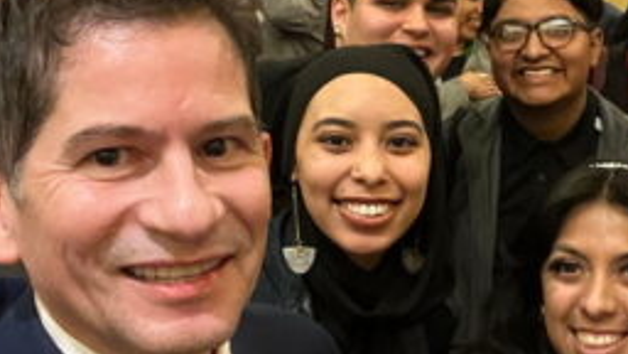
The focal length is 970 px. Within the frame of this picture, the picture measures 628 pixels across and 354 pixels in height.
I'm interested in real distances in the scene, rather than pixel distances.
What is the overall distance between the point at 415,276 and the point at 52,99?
1239 millimetres

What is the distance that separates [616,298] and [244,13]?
0.98 m

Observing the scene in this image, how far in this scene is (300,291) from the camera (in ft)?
6.88

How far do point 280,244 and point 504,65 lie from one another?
0.97 meters

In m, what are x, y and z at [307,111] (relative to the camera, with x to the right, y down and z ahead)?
(-0.01, -0.14, 2.08)

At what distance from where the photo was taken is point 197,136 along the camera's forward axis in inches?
39.7

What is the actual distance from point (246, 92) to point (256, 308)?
0.50 meters

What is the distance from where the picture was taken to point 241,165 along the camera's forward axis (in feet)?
3.49

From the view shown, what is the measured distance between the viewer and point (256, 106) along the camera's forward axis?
1143mm

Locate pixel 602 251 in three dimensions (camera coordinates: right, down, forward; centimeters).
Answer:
(54, 14, 177)

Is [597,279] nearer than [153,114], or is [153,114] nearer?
[153,114]

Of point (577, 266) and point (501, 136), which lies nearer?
point (577, 266)

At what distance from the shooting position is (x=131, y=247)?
1.00 meters

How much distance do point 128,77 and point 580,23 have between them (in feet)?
6.38

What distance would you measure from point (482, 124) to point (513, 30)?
0.28 m

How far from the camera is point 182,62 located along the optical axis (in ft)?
3.31

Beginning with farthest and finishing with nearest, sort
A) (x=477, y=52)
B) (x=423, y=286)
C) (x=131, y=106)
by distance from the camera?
(x=477, y=52) > (x=423, y=286) > (x=131, y=106)

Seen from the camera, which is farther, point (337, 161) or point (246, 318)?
point (337, 161)

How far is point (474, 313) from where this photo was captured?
98.4 inches

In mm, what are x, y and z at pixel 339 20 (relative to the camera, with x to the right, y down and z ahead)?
(79, -456, 2859)

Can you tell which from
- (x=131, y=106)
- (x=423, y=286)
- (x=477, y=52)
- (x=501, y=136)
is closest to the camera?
(x=131, y=106)

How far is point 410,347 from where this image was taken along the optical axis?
212 cm

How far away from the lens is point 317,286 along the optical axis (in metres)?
2.07
